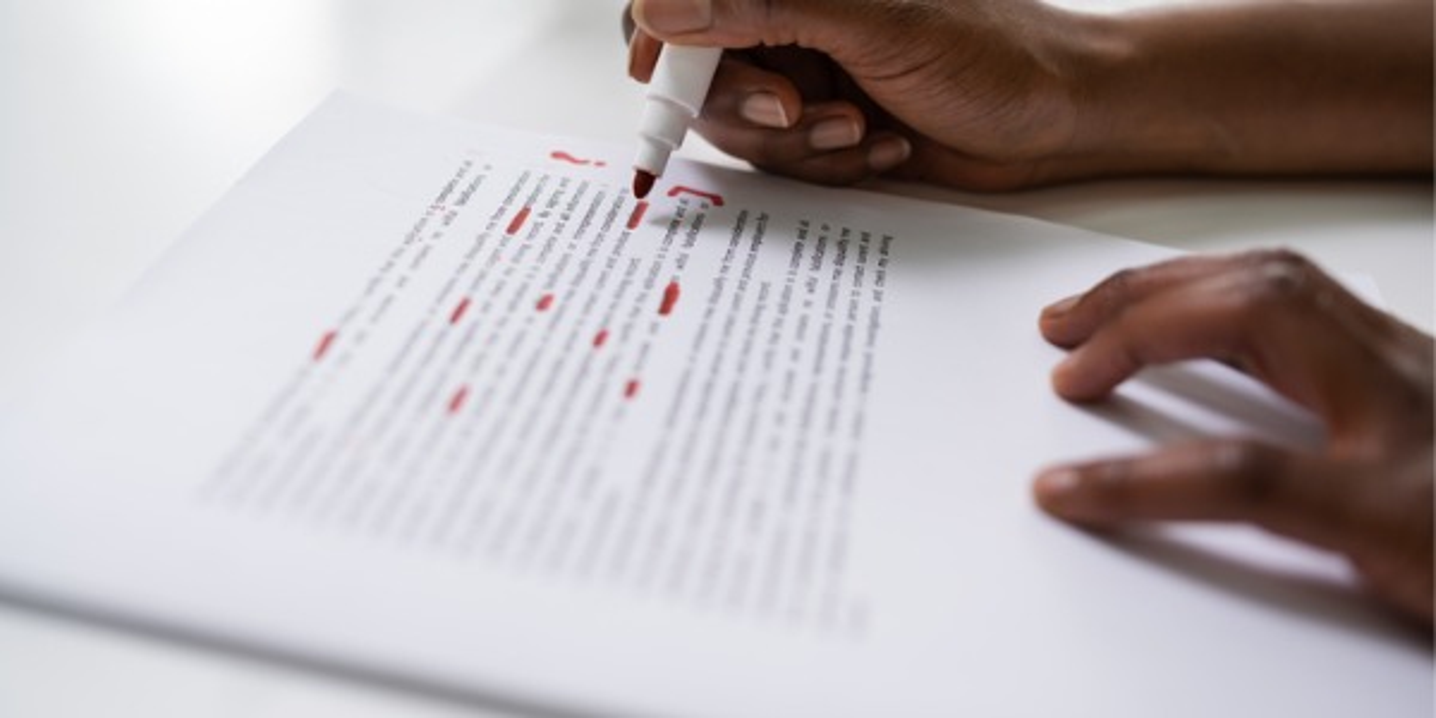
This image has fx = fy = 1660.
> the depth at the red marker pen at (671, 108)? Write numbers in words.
Seventeen inches
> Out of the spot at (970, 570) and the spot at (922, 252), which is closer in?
The spot at (970, 570)
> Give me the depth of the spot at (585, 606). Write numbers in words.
Twelve inches
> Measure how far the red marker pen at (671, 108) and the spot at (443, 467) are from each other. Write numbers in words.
Six inches
